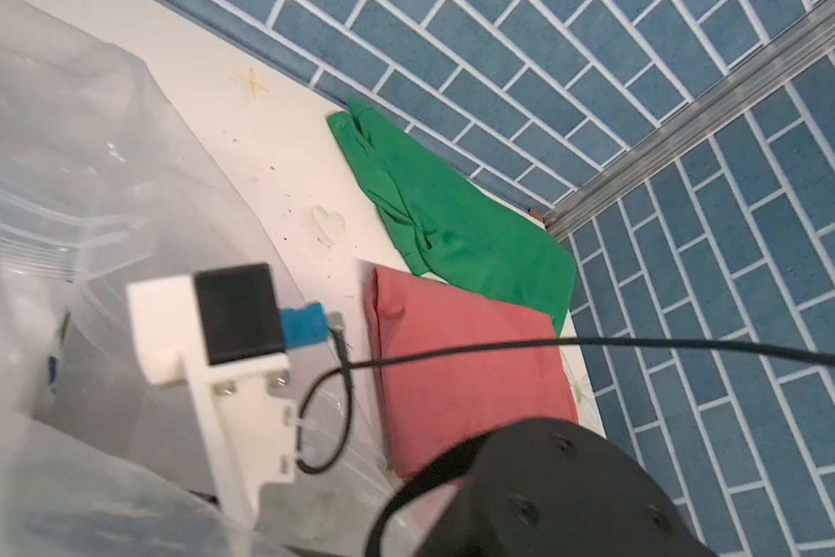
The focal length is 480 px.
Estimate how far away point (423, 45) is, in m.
0.488
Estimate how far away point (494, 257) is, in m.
0.529
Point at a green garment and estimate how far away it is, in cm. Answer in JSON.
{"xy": [458, 235], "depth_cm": 50.0}
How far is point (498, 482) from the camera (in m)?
0.106
